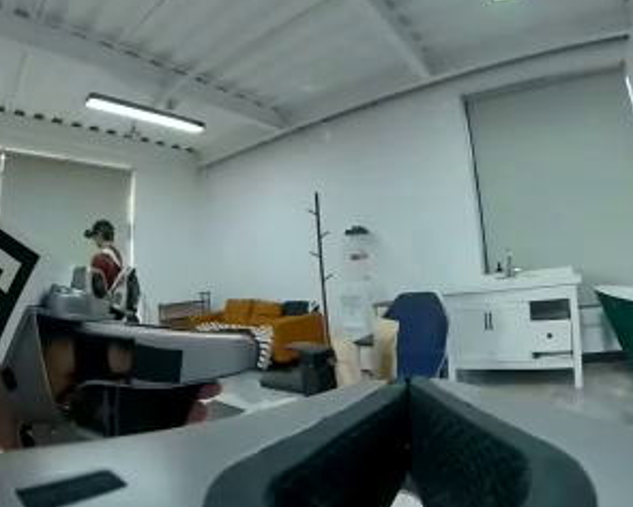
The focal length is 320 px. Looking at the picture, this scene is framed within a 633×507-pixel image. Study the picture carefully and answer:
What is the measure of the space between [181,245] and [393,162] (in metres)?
3.42

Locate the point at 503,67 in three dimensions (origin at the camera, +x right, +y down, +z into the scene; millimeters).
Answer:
(1656, -1747, 2369)

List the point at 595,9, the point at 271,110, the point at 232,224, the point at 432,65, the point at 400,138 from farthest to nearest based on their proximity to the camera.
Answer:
the point at 232,224 > the point at 271,110 > the point at 400,138 > the point at 432,65 > the point at 595,9

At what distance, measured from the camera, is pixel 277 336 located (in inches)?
136.02

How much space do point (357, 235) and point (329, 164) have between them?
2.980 ft

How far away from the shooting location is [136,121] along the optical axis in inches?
152.55

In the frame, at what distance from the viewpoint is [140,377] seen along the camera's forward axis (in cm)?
16.1

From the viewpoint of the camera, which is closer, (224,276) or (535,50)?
(535,50)

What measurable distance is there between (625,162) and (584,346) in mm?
1621

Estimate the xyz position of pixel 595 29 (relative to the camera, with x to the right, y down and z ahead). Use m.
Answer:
(2.186, -1.875, 1.631)

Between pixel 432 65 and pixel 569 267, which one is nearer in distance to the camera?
pixel 569 267

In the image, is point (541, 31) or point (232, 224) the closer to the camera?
point (541, 31)

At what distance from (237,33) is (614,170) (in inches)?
131.95

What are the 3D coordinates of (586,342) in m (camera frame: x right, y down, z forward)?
(2.103, 0.791, 1.981)

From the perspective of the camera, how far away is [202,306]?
5082mm

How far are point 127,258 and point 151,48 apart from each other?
2.85 metres

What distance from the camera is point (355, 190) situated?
11.238 feet

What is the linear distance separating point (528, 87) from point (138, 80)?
356.1 cm

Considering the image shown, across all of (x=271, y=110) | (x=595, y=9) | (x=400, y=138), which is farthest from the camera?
(x=271, y=110)

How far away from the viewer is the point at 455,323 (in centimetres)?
225.0

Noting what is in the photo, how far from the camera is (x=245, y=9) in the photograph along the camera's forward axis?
2067 mm

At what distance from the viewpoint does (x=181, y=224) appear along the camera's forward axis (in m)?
4.96

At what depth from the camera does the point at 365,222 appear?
131.54 inches
